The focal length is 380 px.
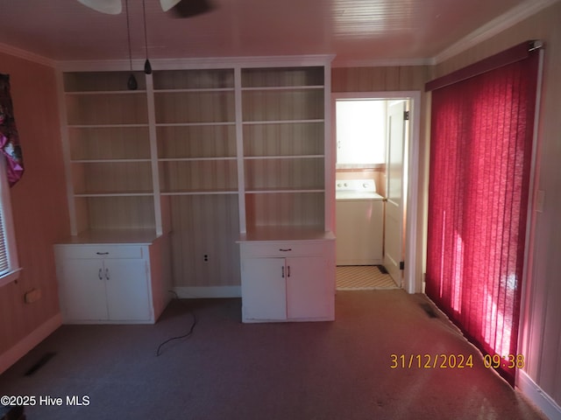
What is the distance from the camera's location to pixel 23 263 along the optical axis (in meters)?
2.84

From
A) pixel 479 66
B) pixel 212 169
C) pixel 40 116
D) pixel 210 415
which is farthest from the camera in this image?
pixel 212 169

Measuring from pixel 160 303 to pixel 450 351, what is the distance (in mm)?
2454

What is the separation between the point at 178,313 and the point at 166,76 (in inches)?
87.7

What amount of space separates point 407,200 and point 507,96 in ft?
5.27

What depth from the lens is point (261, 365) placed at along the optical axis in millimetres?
2641

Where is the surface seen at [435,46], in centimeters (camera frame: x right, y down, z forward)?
(125, -132, 305)

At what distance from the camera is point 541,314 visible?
2.09 m

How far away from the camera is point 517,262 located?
2230 mm

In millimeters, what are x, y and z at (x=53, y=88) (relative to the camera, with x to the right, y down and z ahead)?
(-1957, -1045, 3260)

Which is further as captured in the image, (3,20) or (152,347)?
(152,347)

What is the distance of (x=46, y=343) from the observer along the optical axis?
9.81 feet

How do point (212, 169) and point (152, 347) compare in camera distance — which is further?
point (212, 169)

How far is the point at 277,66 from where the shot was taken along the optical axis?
3.31 m

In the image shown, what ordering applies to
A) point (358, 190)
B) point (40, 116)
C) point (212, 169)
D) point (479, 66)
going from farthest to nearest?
point (358, 190), point (212, 169), point (40, 116), point (479, 66)

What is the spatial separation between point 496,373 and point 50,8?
3453 mm

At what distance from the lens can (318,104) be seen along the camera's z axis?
11.7ft

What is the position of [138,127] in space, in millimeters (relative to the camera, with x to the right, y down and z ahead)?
(-1351, -786, 3594)

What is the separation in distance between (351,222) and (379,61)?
1934 mm

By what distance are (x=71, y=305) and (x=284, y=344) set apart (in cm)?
189

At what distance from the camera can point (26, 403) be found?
228 centimetres

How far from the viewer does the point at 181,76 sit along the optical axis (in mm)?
3568

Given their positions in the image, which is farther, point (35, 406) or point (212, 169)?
point (212, 169)
